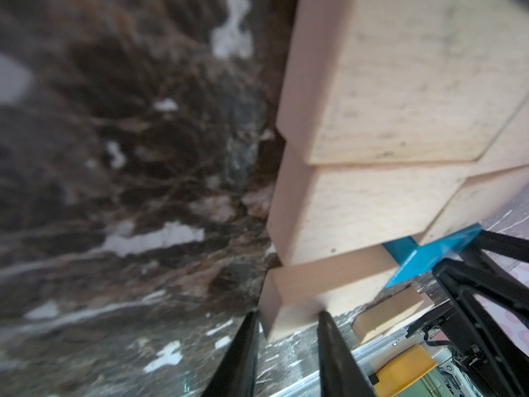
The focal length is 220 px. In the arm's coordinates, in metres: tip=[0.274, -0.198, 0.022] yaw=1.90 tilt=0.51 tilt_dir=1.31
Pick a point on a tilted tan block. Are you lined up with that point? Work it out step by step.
Tilted tan block: at (322, 285)
Where the gripper would land: (289, 324)
Gap right in the picture ≈ 0.012 m
Gap up in the picture ≈ 0.025 m
Picture right, in the arm's axes = (cos(yaw), sin(yaw)) = (cos(1.90), sin(1.90)) = (-0.323, 0.946)
Picture up, in the arm's axes = (-sin(yaw), cos(yaw)) = (-0.946, -0.323)
Move = gap right · picture right + gap up · picture up = 0.012 · (-0.323, 0.946) + 0.025 · (-0.946, -0.323) = (-0.028, 0.003) m
Target = tip + move = (0.274, -0.198) + (-0.028, 0.003) = (0.246, -0.195) m
Length of the move = √((-0.028)² + 0.003²) = 0.028 m
Lined up (within 0.02 m)? 0.028 ≥ 0.02, so no
